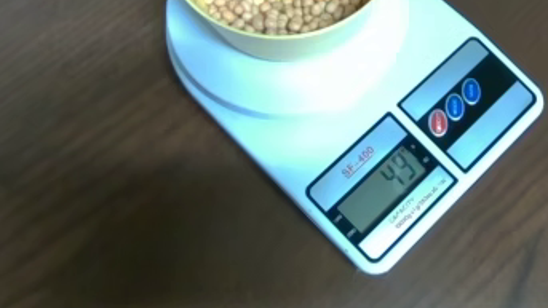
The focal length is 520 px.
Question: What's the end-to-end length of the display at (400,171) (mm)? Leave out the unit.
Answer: 52

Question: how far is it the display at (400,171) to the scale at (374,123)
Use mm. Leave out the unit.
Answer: 31

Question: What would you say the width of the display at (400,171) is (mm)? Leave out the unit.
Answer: 21

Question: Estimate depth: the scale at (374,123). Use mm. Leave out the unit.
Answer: 293

